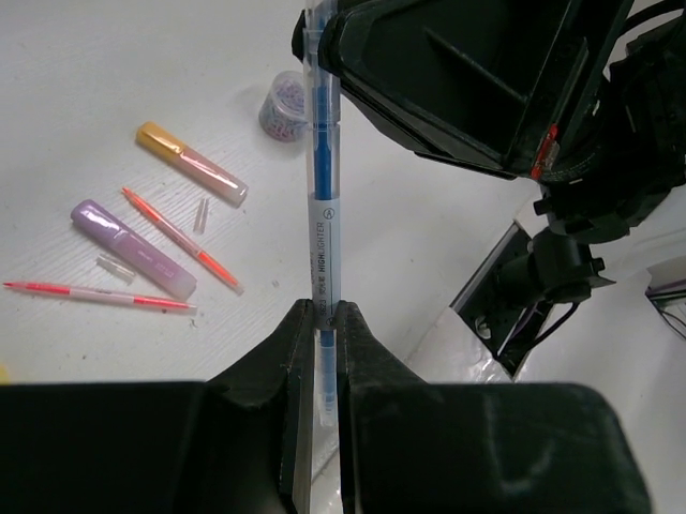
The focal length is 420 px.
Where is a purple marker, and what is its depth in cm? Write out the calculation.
Location: (91, 218)
Edge pixels: (76, 207), (192, 292)
Size in the image = √((192 - 76)² + (292 - 207)²) = 144 px
Actual size ≈ 12.0 cm
Distance from the camera = focal length × actual size / size in the image = 420 × 12.0 / 144 = 35.0 cm
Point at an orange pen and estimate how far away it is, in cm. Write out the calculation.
Location: (148, 211)
Edge pixels: (122, 190), (244, 290)
Size in the image = √((244 - 122)² + (290 - 190)²) = 158 px
Actual size ≈ 14.6 cm
Distance from the camera = focal length × actual size / size in the image = 420 × 14.6 / 158 = 38.8 cm
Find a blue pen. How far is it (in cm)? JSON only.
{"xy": [323, 86], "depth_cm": 11.1}
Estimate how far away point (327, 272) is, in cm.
13.4
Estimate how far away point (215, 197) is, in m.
0.429
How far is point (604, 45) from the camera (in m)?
0.149
